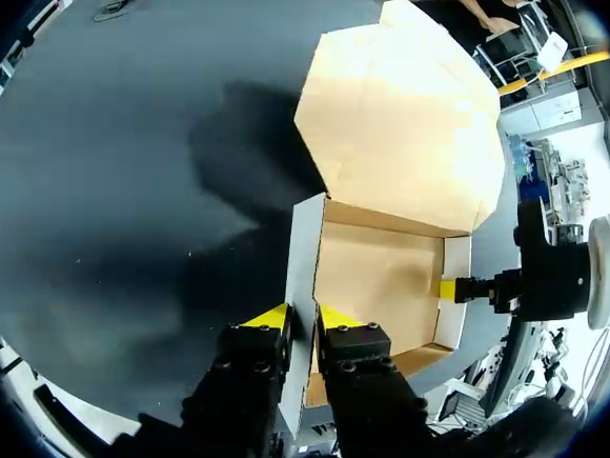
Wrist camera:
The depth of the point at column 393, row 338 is 198 mm.
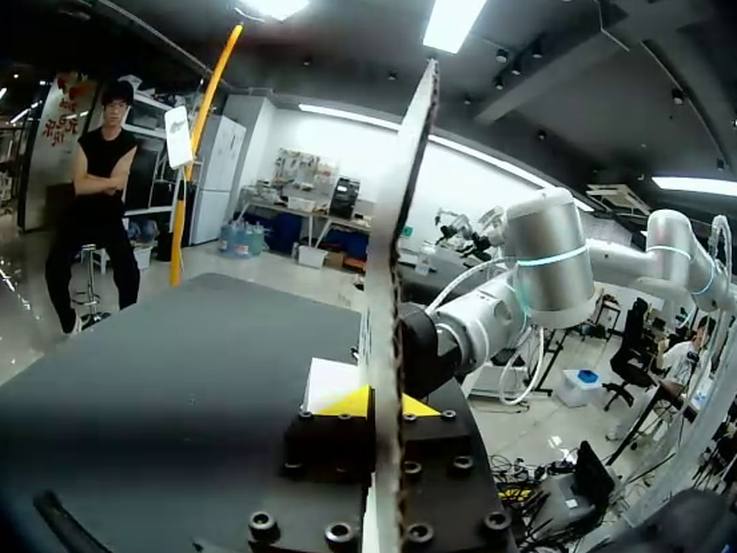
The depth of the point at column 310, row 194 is 4832 mm.
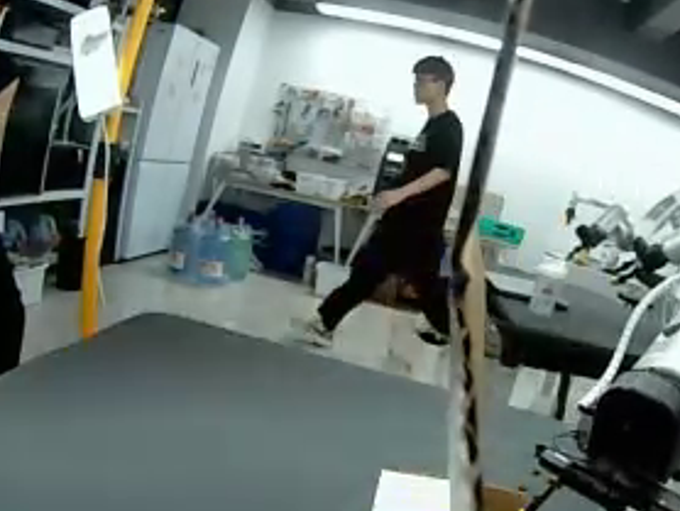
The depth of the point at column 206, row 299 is 3563 mm.
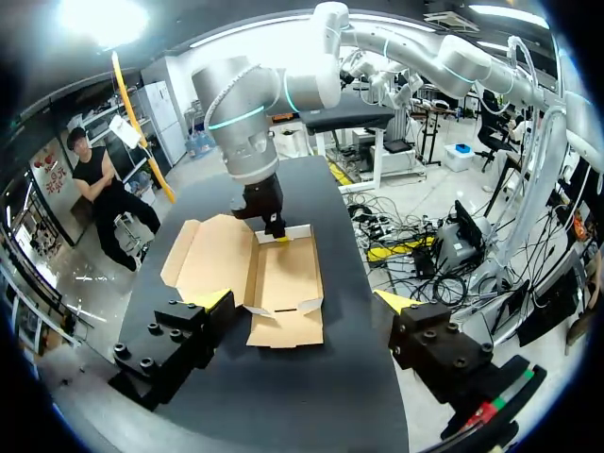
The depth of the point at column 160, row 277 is 457 mm.
